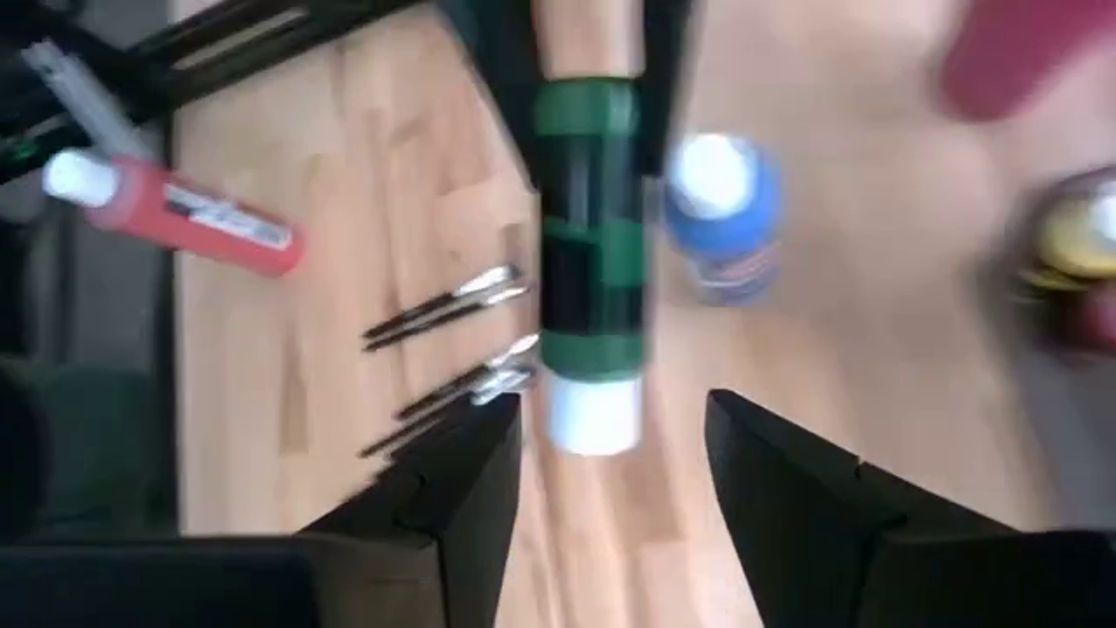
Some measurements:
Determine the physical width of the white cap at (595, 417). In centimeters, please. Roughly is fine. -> 3cm
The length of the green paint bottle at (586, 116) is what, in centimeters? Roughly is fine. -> 10cm
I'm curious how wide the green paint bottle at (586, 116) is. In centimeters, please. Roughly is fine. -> 3cm
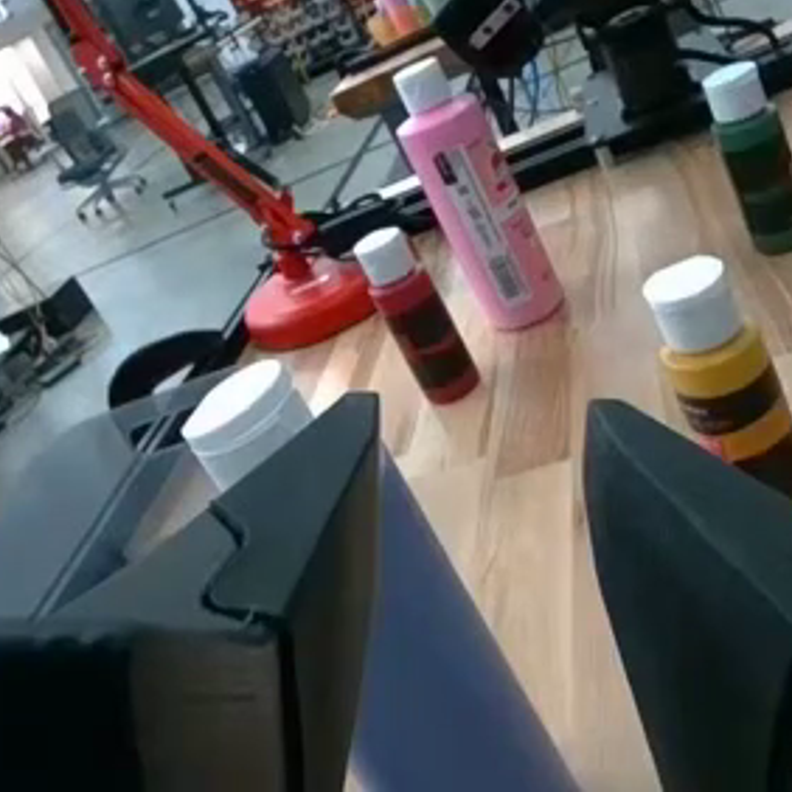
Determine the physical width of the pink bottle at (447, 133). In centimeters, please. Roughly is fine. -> 5cm
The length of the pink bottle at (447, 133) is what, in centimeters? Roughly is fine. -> 16cm
